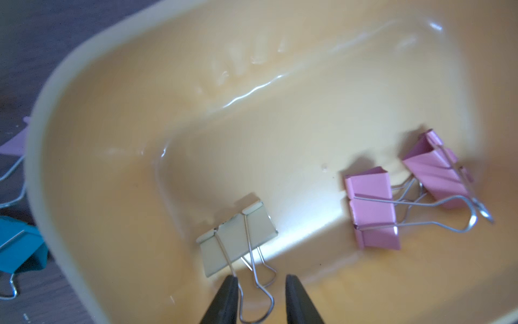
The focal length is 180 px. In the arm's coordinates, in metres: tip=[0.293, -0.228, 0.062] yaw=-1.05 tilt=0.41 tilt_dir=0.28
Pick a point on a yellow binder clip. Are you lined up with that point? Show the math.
Yellow binder clip: at (238, 238)
Where the gripper would land: (255, 251)
Gap right in the image ~ -0.011 m
Gap up in the image ~ 0.007 m
Image right, in the arm's axes = (cos(yaw), sin(yaw)) = (cos(-1.05), sin(-1.05)) = (0.498, -0.867)
Image up, in the arm's axes = (-sin(yaw), cos(yaw)) = (0.867, 0.498)
Move = gap right * image right + gap up * image up = -0.011 * (0.498, -0.867) + 0.007 * (0.867, 0.498) = (0.001, 0.013) m
New position = tip + move = (0.293, -0.228) + (0.001, 0.013) = (0.294, -0.215) m
Distance to move = sqrt(0.001**2 + 0.013**2) = 0.013 m
Lined up (within 0.02 m)? 0.013 < 0.02, so yes
